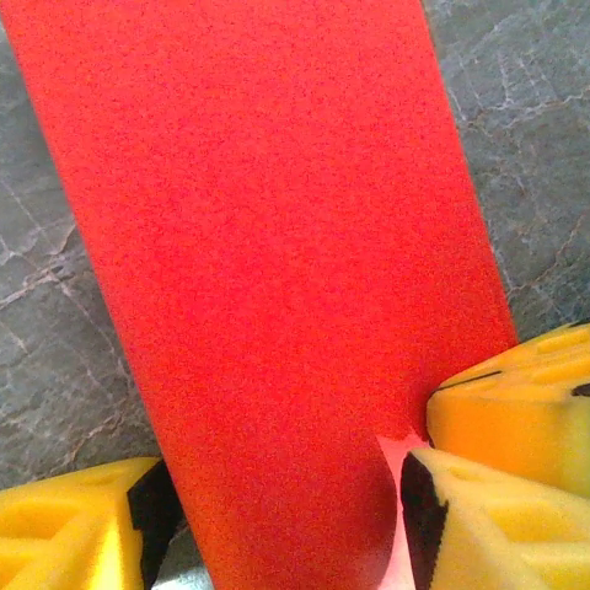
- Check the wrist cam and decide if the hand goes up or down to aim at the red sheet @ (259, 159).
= up
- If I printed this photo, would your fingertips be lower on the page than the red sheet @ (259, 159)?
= yes
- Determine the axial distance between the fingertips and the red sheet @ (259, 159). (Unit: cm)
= 2.5
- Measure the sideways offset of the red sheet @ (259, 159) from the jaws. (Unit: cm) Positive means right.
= -0.3
